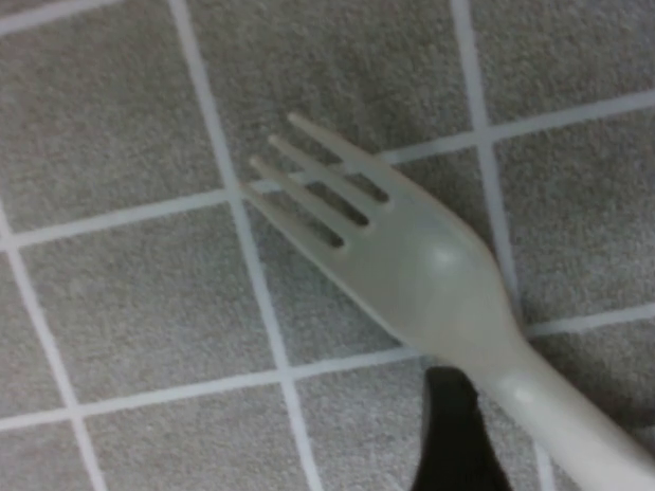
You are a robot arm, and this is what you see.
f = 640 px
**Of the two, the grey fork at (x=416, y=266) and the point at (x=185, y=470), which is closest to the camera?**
the grey fork at (x=416, y=266)

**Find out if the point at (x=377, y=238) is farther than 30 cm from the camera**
no

